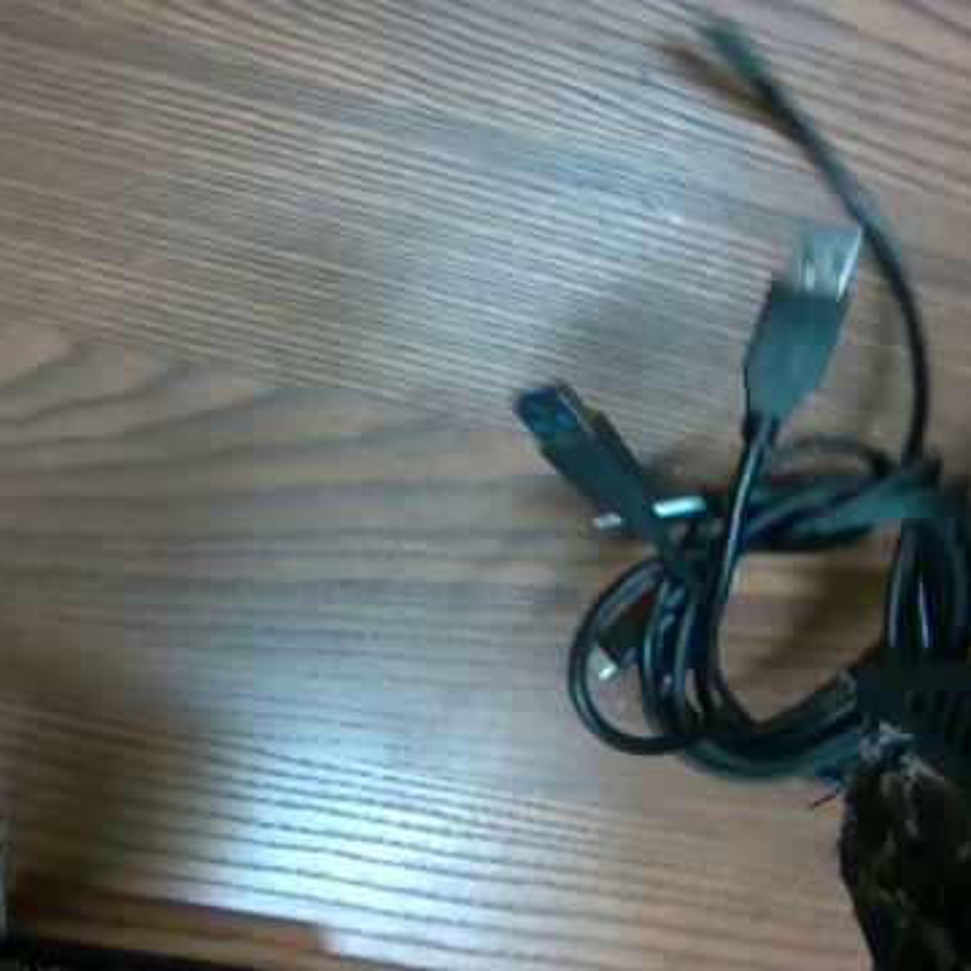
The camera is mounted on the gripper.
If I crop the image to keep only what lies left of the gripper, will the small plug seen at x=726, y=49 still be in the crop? no
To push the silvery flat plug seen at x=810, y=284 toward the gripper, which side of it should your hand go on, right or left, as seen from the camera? right
